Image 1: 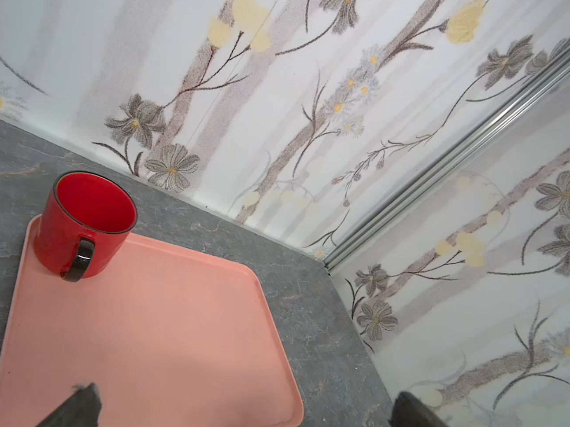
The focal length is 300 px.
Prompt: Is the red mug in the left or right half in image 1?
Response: left

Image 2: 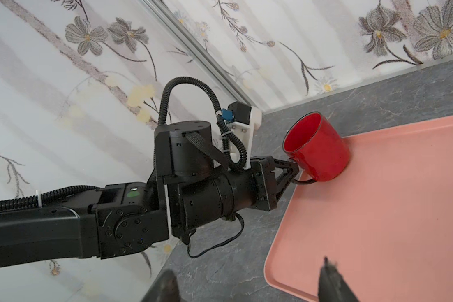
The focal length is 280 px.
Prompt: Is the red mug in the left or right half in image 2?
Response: right

